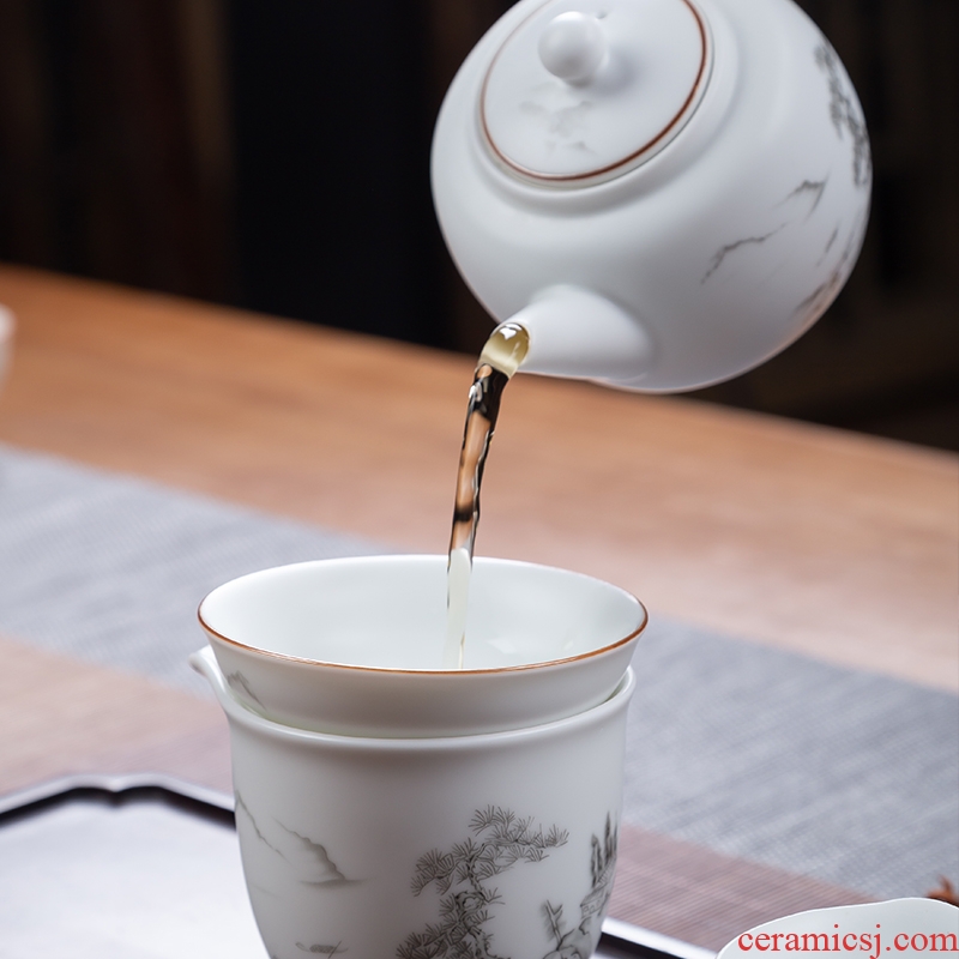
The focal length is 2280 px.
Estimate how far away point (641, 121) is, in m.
0.455
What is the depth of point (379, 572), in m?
0.470
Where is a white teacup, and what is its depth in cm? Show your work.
Pixel: (400, 634)
Edges: (210, 641), (634, 645)
Size in the image = √((634 - 210)² + (645 - 641)²) = 424 px
Physical size ≈ 8.3 cm
Depth = focal length × physical size / size in the image = 2280 × 8.3 / 424 = 44.6 cm
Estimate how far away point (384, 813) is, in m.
0.412
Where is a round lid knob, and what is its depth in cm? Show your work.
Pixel: (573, 47)
Edges: (567, 79), (578, 12)
Size in the image = √((578 - 567)² + (79 - 12)²) = 68 px
Physical size ≈ 1.3 cm
Depth = focal length × physical size / size in the image = 2280 × 1.3 / 68 = 43.6 cm
